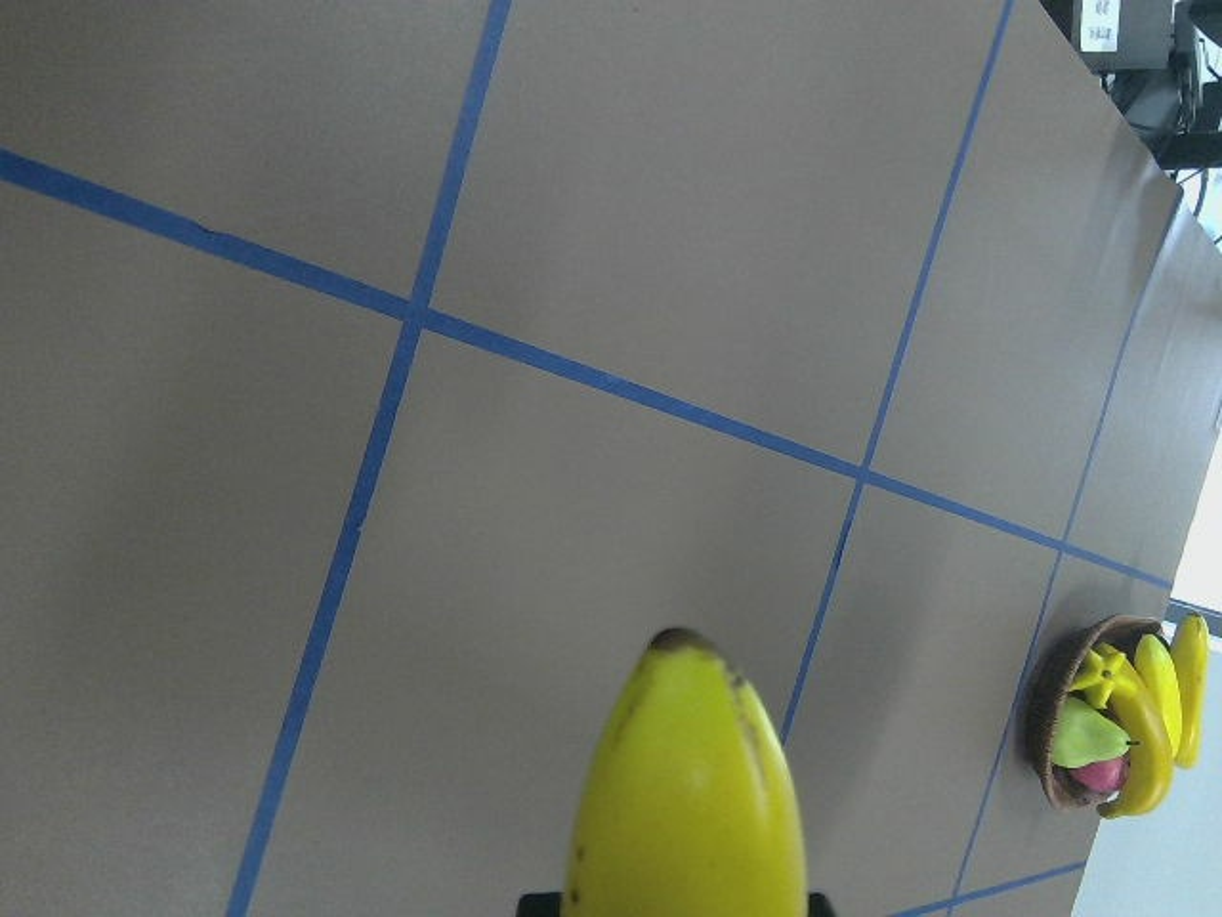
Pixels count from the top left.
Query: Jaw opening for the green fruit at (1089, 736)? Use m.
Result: around 0.078 metres
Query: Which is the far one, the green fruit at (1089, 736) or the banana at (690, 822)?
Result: the green fruit
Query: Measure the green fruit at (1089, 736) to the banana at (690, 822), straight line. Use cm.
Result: around 102.2 centimetres
